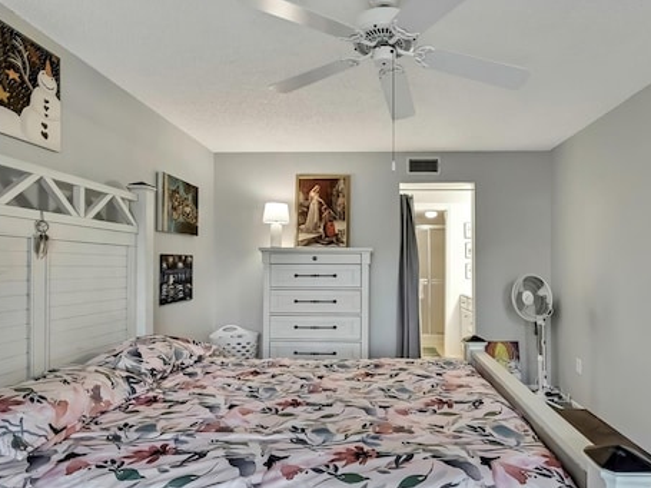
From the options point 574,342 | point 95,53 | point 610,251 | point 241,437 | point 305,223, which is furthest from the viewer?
point 305,223

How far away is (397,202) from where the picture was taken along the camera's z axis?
176 inches

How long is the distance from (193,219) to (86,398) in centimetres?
241

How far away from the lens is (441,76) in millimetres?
2634

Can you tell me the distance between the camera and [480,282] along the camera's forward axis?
14.2 ft

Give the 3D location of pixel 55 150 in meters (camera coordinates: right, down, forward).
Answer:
(-1.27, -0.44, 2.39)

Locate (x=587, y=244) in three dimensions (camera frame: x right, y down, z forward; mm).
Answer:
(2082, 0, 3586)

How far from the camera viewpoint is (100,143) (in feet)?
9.12

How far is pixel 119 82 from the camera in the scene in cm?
290

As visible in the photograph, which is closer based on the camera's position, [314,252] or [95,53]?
[95,53]

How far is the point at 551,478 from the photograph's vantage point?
4.08ft

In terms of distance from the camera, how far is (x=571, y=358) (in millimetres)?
3866

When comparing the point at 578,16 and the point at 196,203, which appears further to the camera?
the point at 196,203

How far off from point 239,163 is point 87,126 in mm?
2056

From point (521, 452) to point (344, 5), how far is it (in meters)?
1.78

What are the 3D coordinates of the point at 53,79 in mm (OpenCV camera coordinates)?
(-1262, -768, 2368)

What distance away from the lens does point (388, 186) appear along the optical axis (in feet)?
14.7

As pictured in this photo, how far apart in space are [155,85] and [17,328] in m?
1.58

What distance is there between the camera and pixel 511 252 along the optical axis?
4.34 metres

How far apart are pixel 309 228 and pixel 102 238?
2202mm

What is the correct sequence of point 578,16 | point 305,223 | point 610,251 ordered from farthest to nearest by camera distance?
point 305,223
point 610,251
point 578,16

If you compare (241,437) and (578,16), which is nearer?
(241,437)

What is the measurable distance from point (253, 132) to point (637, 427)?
345cm
